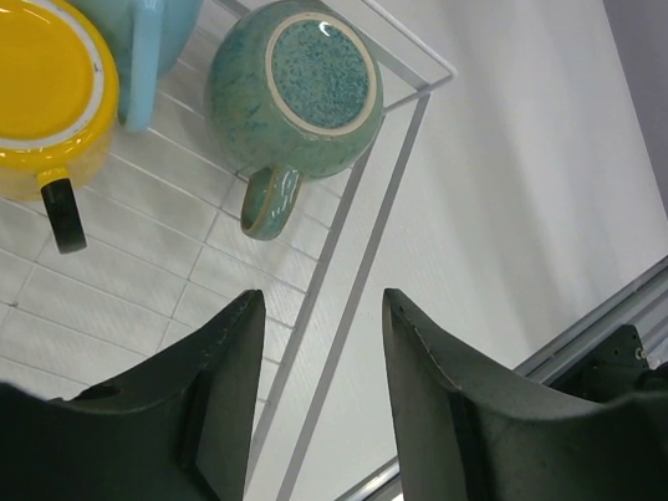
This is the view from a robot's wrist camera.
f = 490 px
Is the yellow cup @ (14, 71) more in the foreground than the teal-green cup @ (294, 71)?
Yes
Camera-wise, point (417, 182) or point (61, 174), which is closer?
Point (61, 174)
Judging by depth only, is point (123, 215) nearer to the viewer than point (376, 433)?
Yes
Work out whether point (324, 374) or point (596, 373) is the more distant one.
Point (596, 373)
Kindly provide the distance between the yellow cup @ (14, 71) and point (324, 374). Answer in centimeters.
30.1 cm
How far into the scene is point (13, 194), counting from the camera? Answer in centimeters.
23.6 cm
